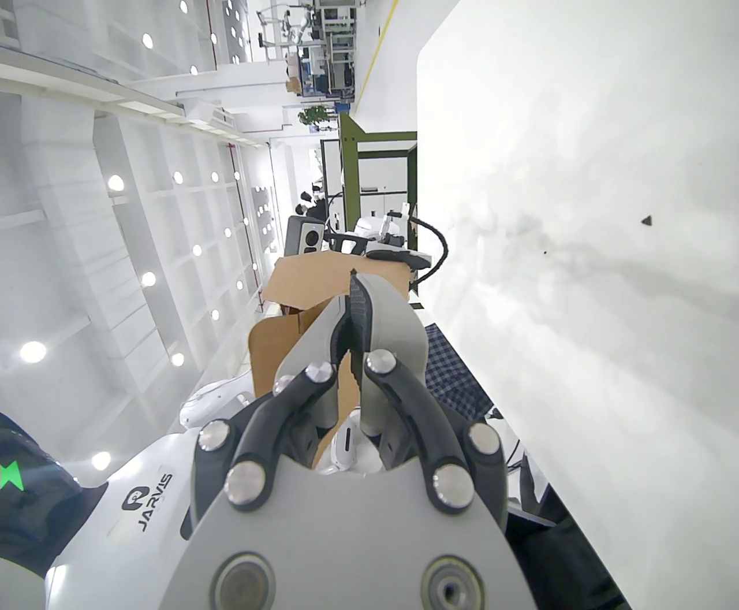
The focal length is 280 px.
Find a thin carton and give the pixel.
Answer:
(300, 278)

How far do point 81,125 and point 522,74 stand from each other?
5.544m

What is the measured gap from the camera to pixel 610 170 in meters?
0.206

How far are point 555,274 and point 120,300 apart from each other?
5131mm

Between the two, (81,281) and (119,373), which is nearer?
(81,281)

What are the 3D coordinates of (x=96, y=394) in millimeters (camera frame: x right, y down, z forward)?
(-3599, 1412, 3427)

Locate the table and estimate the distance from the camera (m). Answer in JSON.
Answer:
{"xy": [577, 173], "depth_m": 0.238}

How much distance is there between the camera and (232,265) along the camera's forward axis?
636.2 cm

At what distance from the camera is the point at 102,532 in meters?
0.282

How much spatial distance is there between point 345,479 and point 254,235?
739.5 cm

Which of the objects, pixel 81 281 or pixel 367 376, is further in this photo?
pixel 81 281

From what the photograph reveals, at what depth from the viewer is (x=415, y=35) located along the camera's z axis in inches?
79.41

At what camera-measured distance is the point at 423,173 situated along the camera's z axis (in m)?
0.634

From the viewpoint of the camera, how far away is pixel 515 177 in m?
0.324

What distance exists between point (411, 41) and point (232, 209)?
5641 mm

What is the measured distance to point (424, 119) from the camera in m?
0.583

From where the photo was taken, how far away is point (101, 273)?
141.41 inches

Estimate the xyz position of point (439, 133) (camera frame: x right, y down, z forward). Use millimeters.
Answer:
(143, -300, 518)

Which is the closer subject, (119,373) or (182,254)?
(119,373)
